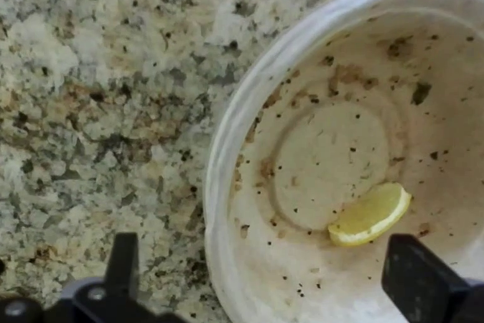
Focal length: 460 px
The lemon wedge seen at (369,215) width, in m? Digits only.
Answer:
0.027
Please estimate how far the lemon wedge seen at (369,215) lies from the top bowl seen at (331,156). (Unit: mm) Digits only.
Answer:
46
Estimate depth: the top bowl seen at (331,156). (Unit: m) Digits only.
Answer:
0.280
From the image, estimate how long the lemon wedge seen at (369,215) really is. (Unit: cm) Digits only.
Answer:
5.5
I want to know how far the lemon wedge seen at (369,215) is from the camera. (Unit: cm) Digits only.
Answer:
28.9
